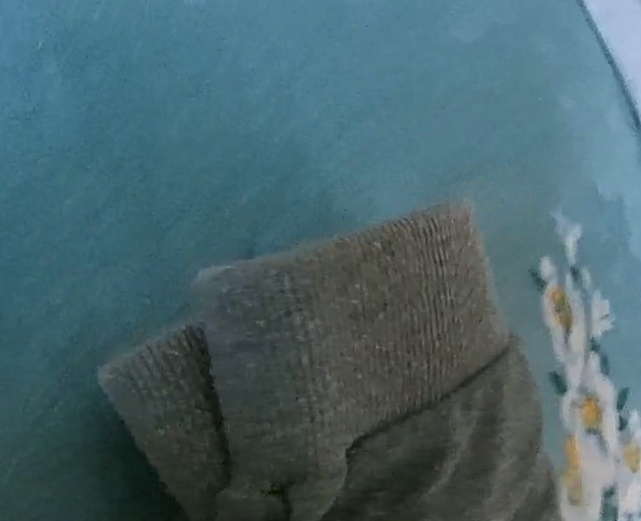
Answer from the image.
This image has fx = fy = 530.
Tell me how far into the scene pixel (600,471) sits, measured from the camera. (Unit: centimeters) 27
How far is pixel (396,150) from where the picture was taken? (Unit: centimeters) 21
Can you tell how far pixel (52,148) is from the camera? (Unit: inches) 5
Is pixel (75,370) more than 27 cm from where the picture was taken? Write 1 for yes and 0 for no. 0
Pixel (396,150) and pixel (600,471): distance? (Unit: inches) 9
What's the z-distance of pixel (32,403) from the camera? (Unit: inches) 4
